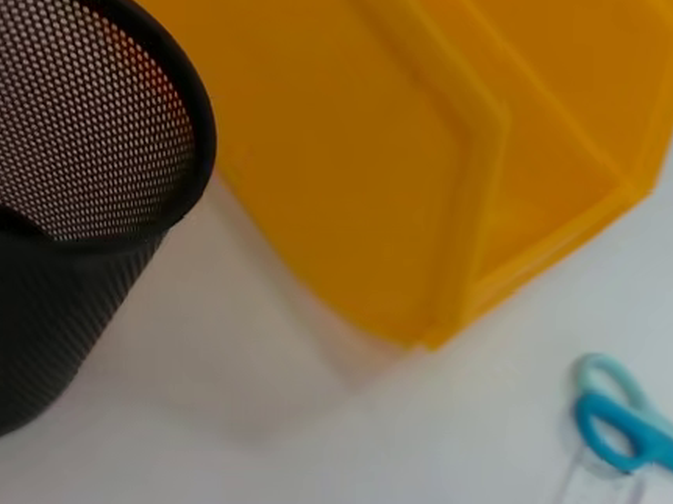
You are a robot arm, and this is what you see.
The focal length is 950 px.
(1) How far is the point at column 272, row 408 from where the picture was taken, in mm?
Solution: About 316 mm
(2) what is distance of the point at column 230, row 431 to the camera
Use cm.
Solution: About 30.3 cm
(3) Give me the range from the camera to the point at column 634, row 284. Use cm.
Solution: About 45.1 cm
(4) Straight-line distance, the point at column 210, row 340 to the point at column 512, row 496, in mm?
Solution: About 124 mm
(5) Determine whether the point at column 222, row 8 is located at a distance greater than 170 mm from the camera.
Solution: Yes
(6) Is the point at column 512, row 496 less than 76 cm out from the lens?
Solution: Yes
